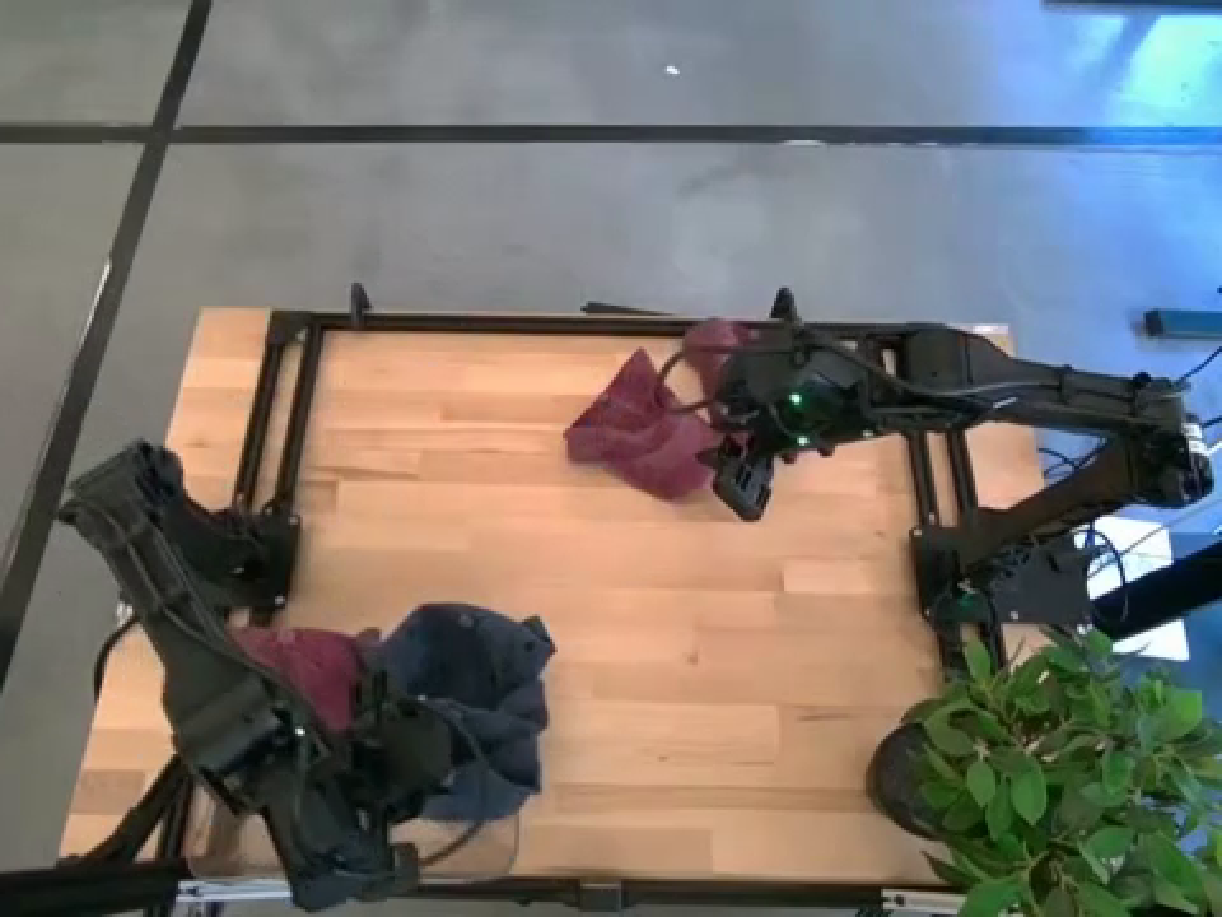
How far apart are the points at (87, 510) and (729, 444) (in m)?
0.524
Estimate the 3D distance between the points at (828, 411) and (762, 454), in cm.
10.4
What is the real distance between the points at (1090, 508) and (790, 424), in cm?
32.2
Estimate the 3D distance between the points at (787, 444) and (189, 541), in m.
0.595
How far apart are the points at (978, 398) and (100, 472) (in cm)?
69.5
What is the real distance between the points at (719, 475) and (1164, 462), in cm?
35.6
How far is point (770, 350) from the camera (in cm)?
64.0
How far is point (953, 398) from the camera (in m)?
0.598
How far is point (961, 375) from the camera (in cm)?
60.3
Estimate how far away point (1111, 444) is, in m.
0.738
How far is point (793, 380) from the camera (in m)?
0.611
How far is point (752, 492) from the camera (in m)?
0.710
